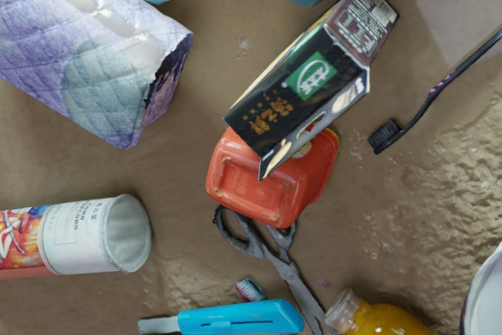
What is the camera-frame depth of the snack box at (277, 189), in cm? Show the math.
Edge pixels: (207, 171), (332, 171)
Physical size across the line of sight ≈ 10.0 cm
Size in the image = 332 - 207 = 125 px
Focal length ≈ 890 px
Depth = focal length · physical size / size in the image = 890 · 10.0 / 125 = 71.2 cm
